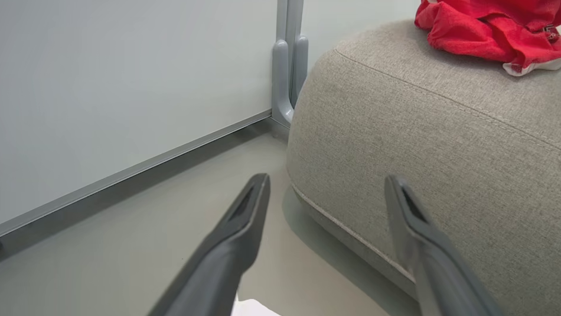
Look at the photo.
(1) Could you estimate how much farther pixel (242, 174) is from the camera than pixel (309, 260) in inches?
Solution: 5.8in
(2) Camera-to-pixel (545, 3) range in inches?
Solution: 9.2in
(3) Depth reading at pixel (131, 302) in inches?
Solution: 16.3in
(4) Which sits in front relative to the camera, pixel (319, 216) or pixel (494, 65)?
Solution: Pixel (494, 65)
